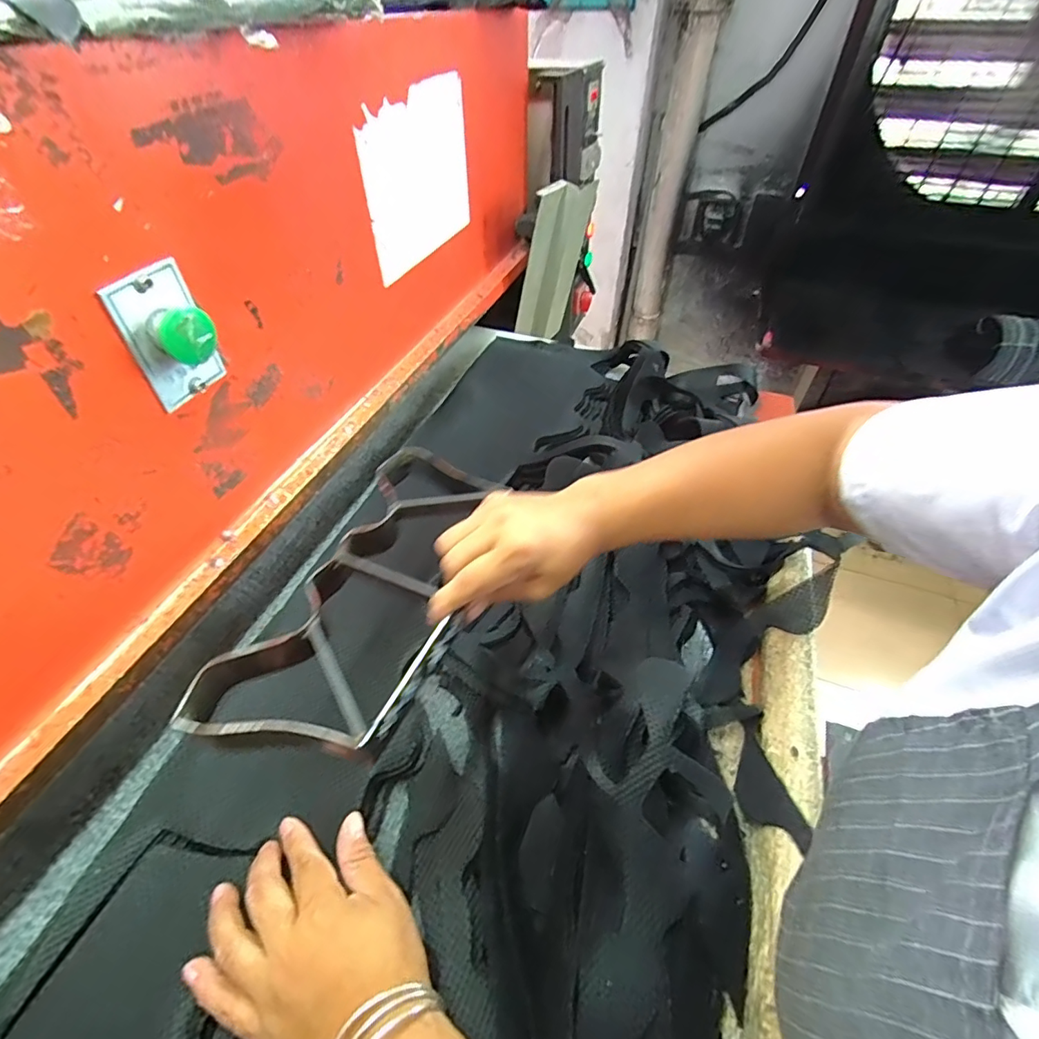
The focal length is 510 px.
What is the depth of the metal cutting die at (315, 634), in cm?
37.3
